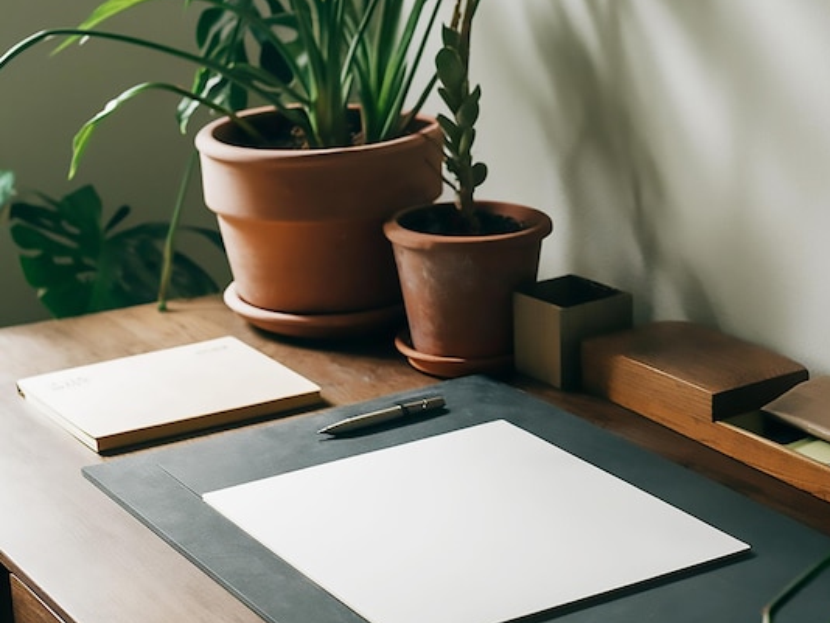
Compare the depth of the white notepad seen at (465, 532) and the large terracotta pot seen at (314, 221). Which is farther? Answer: The large terracotta pot.
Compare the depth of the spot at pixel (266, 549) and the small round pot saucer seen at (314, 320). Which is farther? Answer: The small round pot saucer seen at (314, 320).
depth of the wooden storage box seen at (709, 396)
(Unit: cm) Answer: 203.9 centimeters.
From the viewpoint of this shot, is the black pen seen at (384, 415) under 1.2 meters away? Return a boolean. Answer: False
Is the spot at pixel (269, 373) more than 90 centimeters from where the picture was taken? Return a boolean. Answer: True
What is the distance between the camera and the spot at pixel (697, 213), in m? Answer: 2.239 meters.
